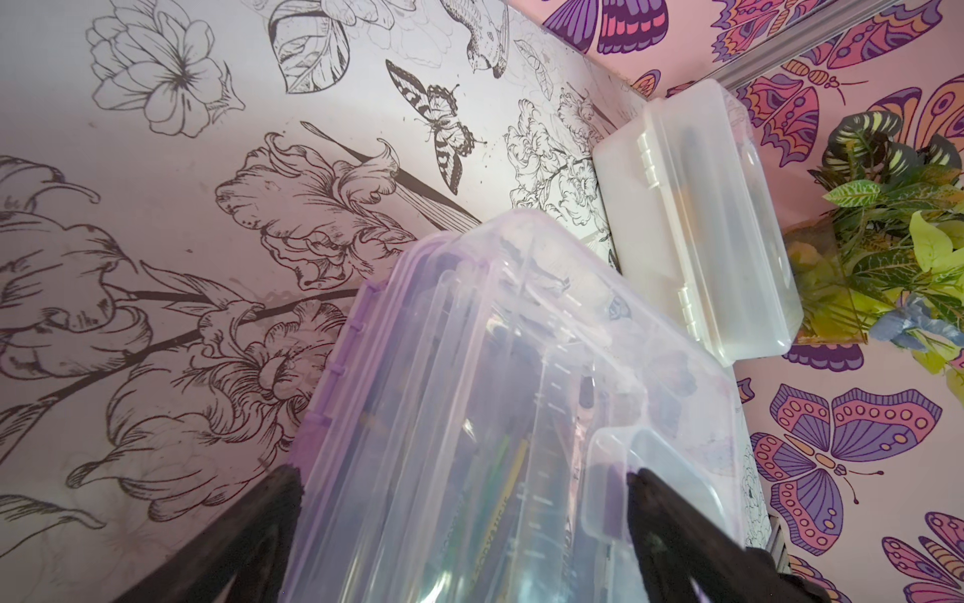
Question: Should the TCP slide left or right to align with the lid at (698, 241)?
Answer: right

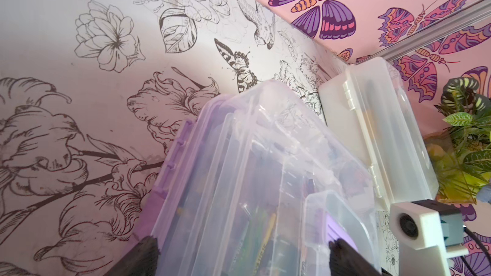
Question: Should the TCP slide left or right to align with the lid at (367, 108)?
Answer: right

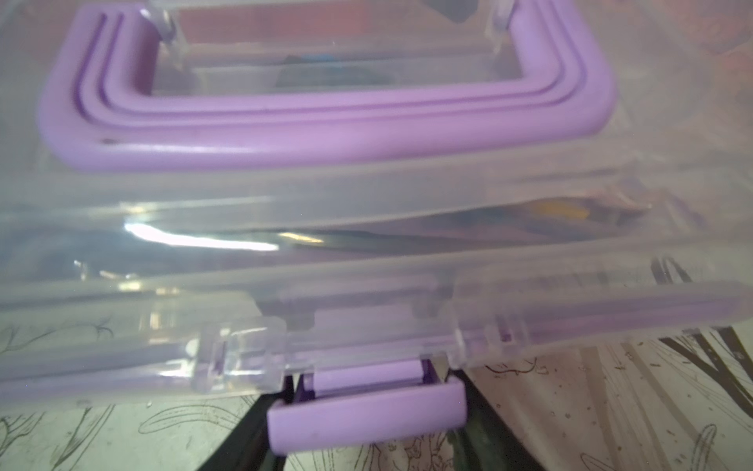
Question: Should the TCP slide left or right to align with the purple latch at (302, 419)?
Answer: left

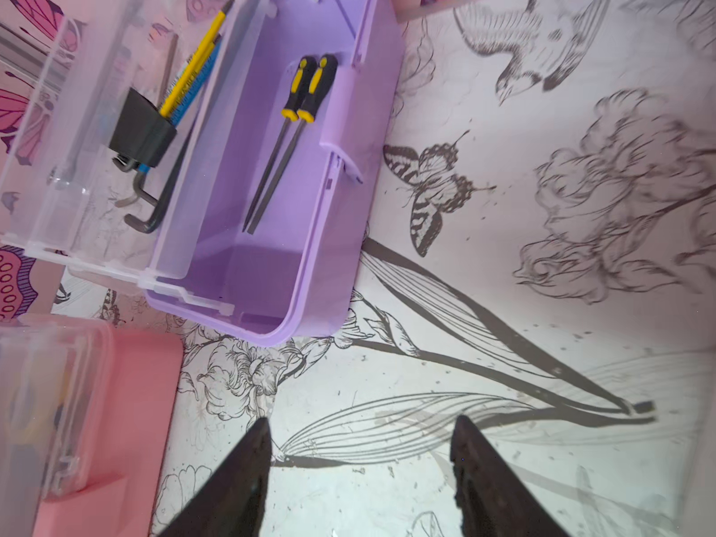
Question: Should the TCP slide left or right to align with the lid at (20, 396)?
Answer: left

